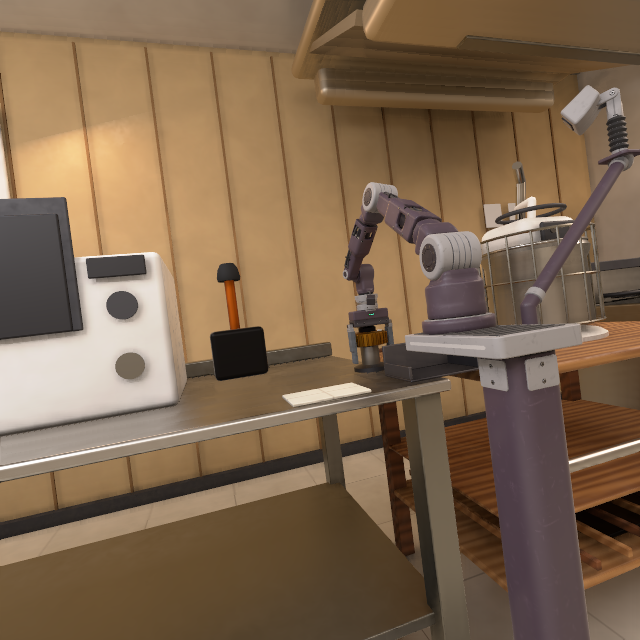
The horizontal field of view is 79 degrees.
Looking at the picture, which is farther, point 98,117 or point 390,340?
point 98,117

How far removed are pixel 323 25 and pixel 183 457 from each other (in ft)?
8.936

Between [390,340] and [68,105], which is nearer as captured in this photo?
[390,340]

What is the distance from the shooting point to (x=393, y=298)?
3.021 m

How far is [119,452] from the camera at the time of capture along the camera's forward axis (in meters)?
0.698

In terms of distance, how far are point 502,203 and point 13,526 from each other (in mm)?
4169

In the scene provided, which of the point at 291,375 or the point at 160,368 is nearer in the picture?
the point at 160,368

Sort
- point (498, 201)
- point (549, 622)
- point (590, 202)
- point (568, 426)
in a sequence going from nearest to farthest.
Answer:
point (549, 622)
point (590, 202)
point (568, 426)
point (498, 201)

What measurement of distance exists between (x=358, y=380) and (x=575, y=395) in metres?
1.456

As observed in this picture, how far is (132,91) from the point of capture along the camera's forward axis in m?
2.527

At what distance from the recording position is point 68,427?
893 millimetres

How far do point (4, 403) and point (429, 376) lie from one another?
0.982 meters

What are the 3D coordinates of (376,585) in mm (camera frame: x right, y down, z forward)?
(153, 717, 1041)

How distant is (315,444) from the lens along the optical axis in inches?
110.64

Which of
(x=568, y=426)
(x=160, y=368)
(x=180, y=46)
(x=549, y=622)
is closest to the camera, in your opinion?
(x=549, y=622)

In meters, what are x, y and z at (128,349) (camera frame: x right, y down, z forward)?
(-0.473, 0.073, 0.952)

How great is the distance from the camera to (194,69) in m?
2.642

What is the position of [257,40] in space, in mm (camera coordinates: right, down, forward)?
(-433, -1934, 2668)

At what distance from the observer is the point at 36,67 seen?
237.5 cm

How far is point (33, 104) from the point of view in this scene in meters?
2.365

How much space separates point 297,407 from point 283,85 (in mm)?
2775

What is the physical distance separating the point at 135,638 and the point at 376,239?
263.7 centimetres

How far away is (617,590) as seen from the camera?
1.296 meters
